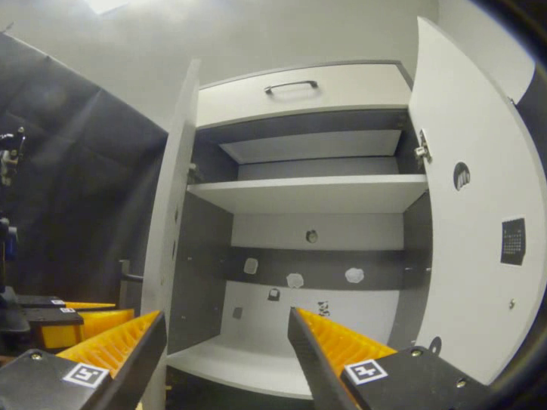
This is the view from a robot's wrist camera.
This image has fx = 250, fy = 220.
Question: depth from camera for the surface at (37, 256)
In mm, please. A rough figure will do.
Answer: The depth is 431 millimeters.

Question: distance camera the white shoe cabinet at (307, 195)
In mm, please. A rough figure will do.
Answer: About 452 millimeters from the camera.

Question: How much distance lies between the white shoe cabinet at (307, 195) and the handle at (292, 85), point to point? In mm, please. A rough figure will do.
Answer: It's about 254 millimeters.

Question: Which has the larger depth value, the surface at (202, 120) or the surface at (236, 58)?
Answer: The surface at (236, 58), I'd say.

